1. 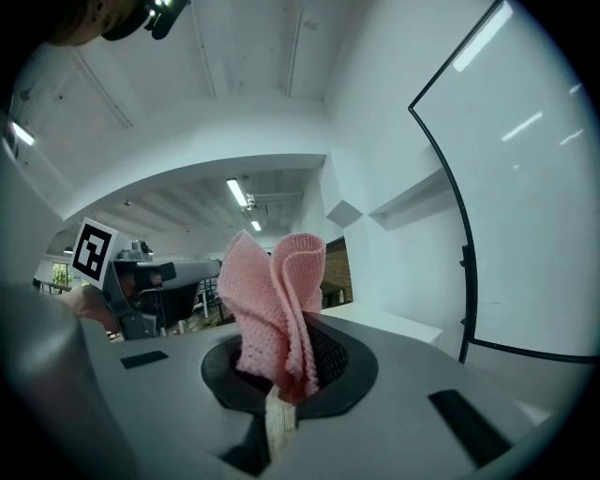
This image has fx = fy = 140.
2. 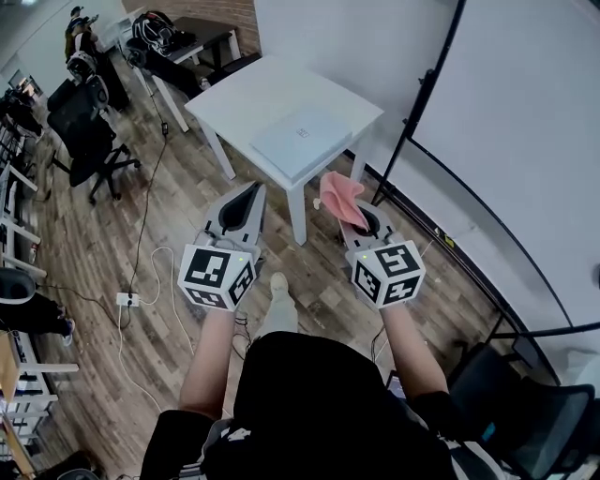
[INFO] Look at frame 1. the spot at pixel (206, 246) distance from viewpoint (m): 4.9
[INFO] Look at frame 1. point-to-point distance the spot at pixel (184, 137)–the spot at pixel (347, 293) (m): 2.8
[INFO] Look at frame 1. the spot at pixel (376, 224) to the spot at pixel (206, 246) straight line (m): 5.7
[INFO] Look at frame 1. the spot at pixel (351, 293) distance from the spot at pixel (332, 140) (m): 1.8
